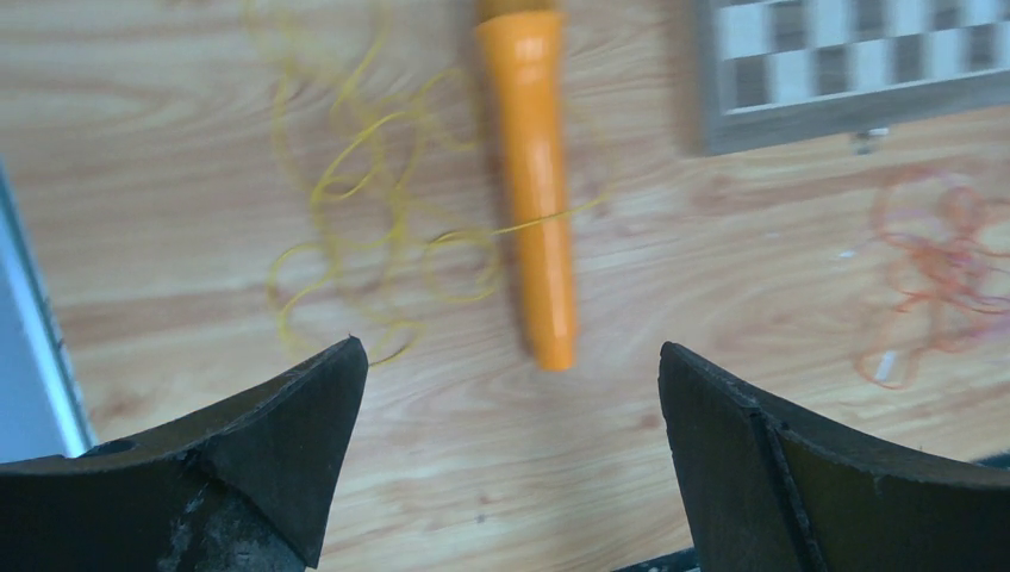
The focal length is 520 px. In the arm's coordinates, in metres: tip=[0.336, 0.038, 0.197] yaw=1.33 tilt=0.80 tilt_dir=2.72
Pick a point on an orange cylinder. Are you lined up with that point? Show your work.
Orange cylinder: at (521, 36)
Where the gripper would land if lowered straight down: (455, 285)
Error right in the picture ≈ 0.028 m
Error up in the picture ≈ 0.137 m
Picture right, in the arm's axes = (cos(yaw), sin(yaw)) = (cos(1.33), sin(1.33)) = (0.238, 0.971)
Picture up, in the arm's axes = (-sin(yaw), cos(yaw)) = (-0.971, 0.238)
Move = error right * picture right + error up * picture up = 0.028 * (0.238, 0.971) + 0.137 * (-0.971, 0.238) = (-0.126, 0.060) m
Target = tip + move = (0.336, 0.038) + (-0.126, 0.060) = (0.210, 0.098) m
Length of the move = sqrt((-0.126)^2 + 0.060^2) = 0.140 m
Lined up (within 0.02 m)? 0.140 >= 0.02, so no
